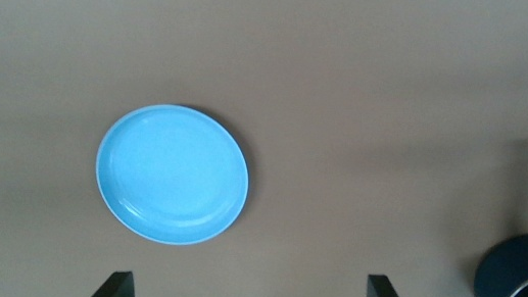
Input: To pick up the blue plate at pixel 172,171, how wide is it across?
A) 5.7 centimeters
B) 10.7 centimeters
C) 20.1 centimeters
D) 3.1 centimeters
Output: C) 20.1 centimeters
